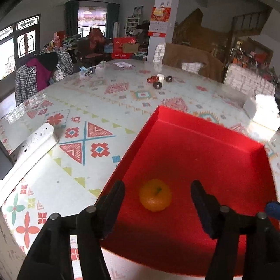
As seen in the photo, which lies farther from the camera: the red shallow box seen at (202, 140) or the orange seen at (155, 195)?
red shallow box
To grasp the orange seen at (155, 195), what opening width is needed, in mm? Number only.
34
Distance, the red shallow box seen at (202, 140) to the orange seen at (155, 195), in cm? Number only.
15.3
